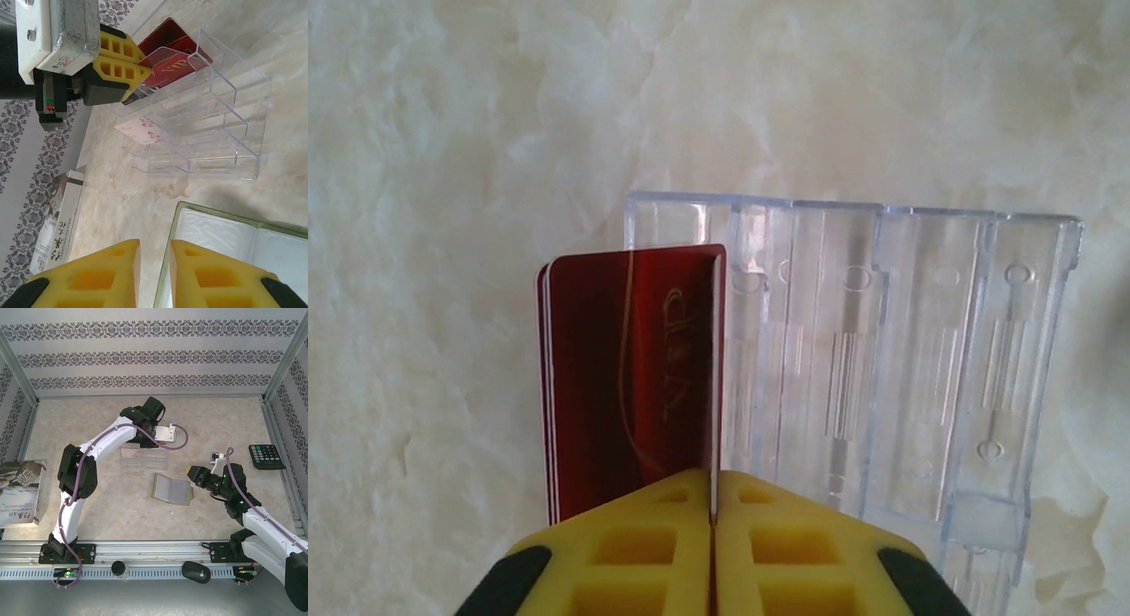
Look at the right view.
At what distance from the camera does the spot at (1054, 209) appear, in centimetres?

15.7cm

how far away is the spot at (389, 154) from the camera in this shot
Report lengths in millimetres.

243mm

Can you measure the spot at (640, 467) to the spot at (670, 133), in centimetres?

13.9cm

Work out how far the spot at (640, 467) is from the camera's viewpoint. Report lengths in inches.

3.8in

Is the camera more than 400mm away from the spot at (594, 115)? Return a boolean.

False

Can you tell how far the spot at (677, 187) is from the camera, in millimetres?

197mm

